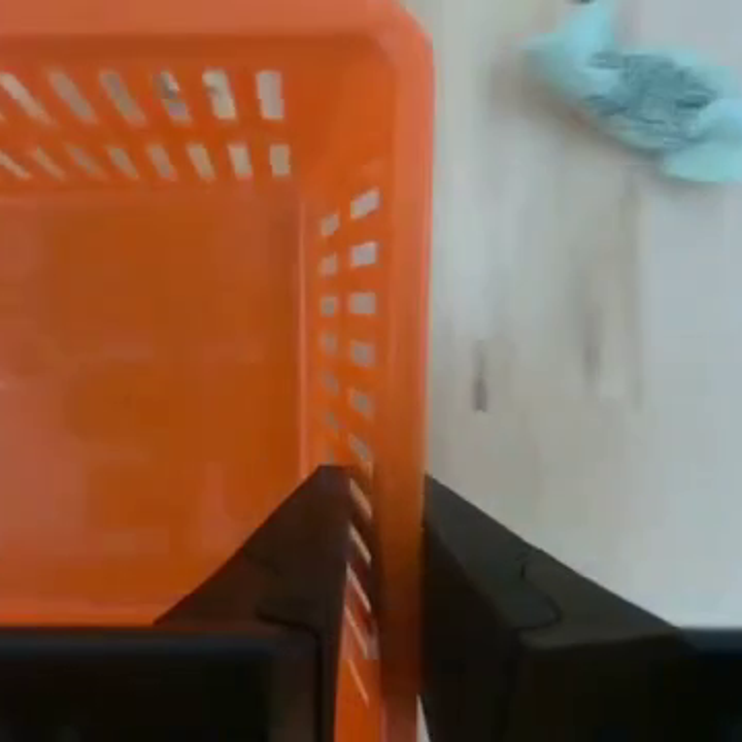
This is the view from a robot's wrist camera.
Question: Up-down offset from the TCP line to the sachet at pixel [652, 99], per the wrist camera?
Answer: Up by 6.1 centimeters

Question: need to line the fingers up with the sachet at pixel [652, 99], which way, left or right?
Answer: Right

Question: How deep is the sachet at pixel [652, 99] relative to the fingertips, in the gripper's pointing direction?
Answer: Approx. 5.4 centimeters

